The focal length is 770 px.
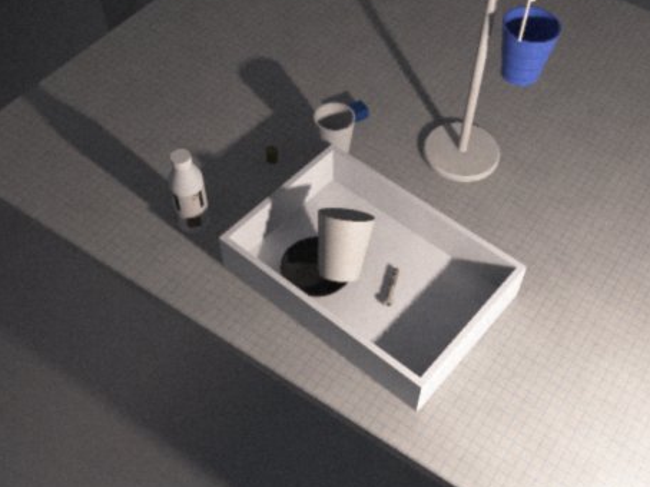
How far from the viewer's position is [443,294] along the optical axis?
1.193m

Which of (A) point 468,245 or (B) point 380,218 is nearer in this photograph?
(A) point 468,245

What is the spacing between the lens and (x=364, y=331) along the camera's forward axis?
1.153 m

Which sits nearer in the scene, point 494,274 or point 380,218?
point 494,274

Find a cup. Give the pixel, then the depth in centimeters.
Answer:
(524, 53), 109.7 centimeters

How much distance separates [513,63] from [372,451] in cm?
107.7

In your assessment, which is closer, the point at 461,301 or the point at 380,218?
the point at 461,301

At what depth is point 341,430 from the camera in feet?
6.225

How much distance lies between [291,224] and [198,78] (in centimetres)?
40.2

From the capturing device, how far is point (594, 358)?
112.8cm

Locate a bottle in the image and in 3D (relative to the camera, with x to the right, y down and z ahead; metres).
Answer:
(188, 192), at (-0.207, -0.077, 1.190)

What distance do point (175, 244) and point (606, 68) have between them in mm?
912

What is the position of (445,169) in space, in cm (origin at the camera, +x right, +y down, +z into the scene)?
(21.0, -12.8, 133.5)

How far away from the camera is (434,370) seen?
1034 millimetres

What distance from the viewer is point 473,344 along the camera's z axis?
1.138m

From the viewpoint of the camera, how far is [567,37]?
157.5 centimetres

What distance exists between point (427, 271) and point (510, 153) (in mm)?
310

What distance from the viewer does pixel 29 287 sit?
2152 millimetres

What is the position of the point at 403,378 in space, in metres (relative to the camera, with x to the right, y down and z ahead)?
(0.106, 0.183, 1.041)
